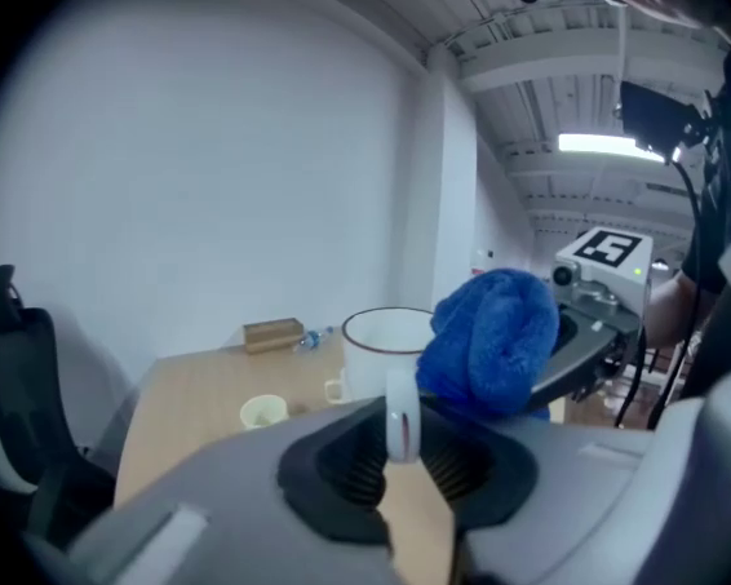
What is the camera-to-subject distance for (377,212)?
103.9cm

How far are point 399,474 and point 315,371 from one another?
40.6 cm

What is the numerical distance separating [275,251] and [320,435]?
0.83 metres

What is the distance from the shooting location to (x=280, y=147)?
2.255 feet

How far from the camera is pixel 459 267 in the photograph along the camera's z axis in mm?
1231

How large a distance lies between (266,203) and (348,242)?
1.352 feet

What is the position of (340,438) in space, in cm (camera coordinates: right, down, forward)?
(-1.1, 5.6, 6.4)

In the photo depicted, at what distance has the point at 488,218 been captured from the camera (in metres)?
2.08

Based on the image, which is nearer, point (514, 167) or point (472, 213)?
point (472, 213)

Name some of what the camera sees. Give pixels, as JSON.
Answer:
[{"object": "bunched blue cloth", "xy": [488, 344]}]

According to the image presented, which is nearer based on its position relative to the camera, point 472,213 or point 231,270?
point 231,270

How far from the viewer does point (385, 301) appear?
1180 mm

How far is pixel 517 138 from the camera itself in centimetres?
165.7

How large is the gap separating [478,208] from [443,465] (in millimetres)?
2435

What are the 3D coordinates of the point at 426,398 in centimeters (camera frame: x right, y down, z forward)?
(3.1, 5.6, 9.1)

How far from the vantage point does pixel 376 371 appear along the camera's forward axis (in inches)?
4.17

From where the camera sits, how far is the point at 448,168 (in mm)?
1009

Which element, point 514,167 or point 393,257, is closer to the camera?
point 393,257
